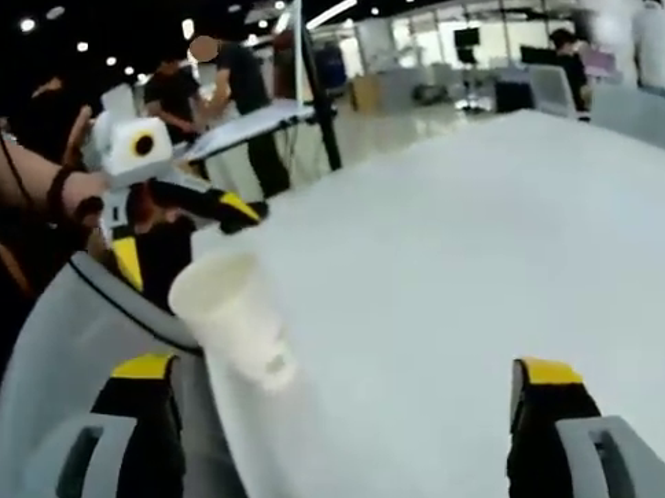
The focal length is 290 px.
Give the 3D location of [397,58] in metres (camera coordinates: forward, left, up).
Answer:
(4.390, -1.162, 3.465)

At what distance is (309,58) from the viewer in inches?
23.81

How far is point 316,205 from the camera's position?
507mm

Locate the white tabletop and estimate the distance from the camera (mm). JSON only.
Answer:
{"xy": [550, 228], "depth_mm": 307}

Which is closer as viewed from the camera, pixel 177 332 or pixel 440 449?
pixel 440 449

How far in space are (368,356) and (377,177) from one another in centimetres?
39.6

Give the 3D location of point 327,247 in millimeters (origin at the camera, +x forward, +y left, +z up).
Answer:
(391, 6, 2)

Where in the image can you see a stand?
[309, 77]

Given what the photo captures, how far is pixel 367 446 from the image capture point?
6.75 inches

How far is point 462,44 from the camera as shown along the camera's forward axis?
3.31m

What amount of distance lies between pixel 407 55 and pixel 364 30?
0.91m

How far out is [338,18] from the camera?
4.06 meters

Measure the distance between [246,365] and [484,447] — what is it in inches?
7.15

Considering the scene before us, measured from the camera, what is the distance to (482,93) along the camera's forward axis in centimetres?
413.9

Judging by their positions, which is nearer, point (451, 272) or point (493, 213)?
point (451, 272)

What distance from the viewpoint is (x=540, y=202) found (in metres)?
0.36

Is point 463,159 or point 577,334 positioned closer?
point 577,334

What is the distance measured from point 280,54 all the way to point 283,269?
0.53m

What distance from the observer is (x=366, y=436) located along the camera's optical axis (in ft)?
0.58
